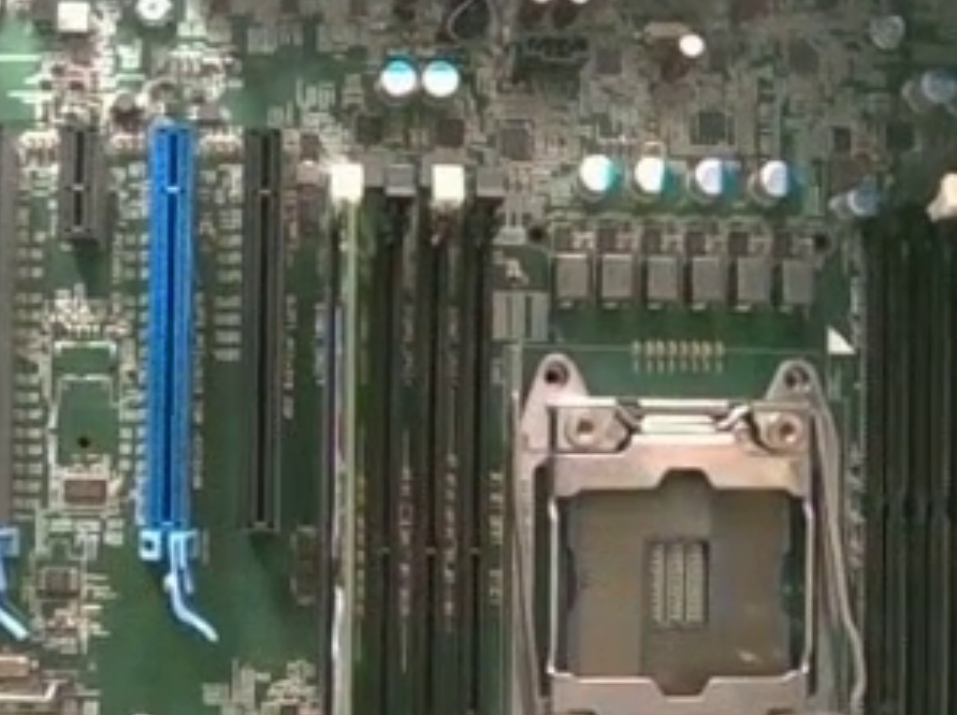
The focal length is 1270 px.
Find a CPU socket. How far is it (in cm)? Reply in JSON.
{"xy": [668, 562], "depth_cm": 29.0}
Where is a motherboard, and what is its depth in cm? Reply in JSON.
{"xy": [281, 410], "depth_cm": 28.7}
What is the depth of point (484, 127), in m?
0.293
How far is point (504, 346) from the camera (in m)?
0.292
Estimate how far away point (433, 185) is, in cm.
27.5
